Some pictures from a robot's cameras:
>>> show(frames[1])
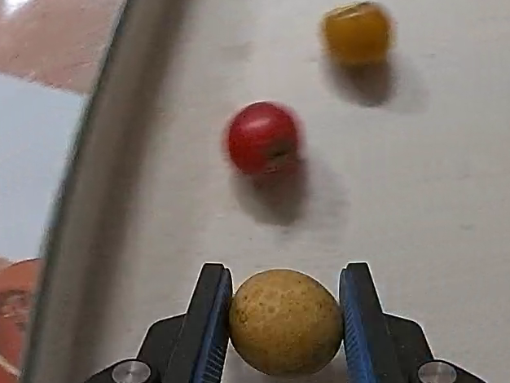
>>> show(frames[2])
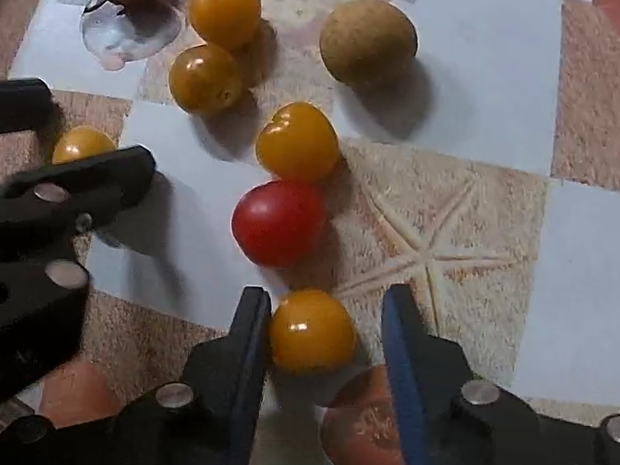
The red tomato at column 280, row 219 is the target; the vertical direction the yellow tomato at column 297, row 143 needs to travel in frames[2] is down.
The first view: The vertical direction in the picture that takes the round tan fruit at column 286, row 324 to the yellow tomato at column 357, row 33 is up.
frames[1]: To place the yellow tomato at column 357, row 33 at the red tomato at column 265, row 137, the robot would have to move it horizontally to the left in the image.
